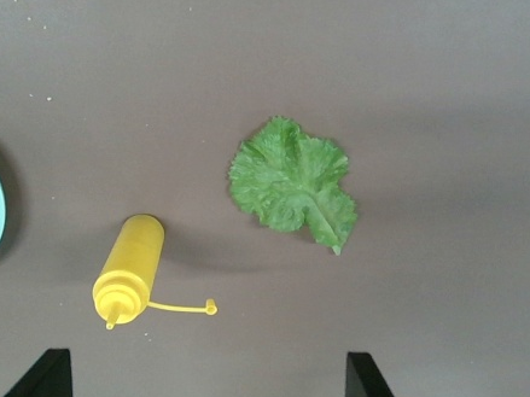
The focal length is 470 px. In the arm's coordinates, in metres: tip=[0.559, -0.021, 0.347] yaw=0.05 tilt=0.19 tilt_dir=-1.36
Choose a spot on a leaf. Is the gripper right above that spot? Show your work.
Leaf: at (285, 173)
Where the gripper would land: (220, 150)
Gap right in the picture ≈ 0.068 m
Gap up in the picture ≈ -0.022 m
Picture right, in the arm's axes = (cos(yaw), sin(yaw)) = (cos(0.05), sin(0.05)) = (0.999, 0.050)
Picture up, in the arm's axes = (-sin(yaw), cos(yaw)) = (-0.050, 0.999)
Move = gap right × picture right + gap up × picture up = 0.068 × (0.999, 0.050) + (-0.022) × (-0.050, 0.999) = (0.069, -0.019) m
Target = tip + move = (0.559, -0.021) + (0.069, -0.019) = (0.628, -0.040) m
Length of the move = √(0.069² + (-0.019)²) = 0.072 m
Lined up (within 0.02 m)? 0.072 ≥ 0.02, so no
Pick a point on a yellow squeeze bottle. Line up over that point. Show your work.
Yellow squeeze bottle: at (124, 281)
Where the gripper would land: (220, 150)
Gap right in the picture ≈ -0.079 m
Gap up in the picture ≈ -0.078 m
Picture right, in the arm's axes = (cos(yaw), sin(yaw)) = (cos(0.05), sin(0.05)) = (0.999, 0.050)
Picture up, in the arm's axes = (-sin(yaw), cos(yaw)) = (-0.050, 0.999)
Move = gap right × picture right + gap up × picture up = -0.079 × (0.999, 0.050) + (-0.078) × (-0.050, 0.999) = (-0.075, -0.082) m
Target = tip + move = (0.559, -0.021) + (-0.075, -0.082) = (0.484, -0.103) m
Length of the move = √((-0.075)² + (-0.082)²) = 0.111 m
Lined up already (within 0.02 m)? 0.111 ≥ 0.02, so no
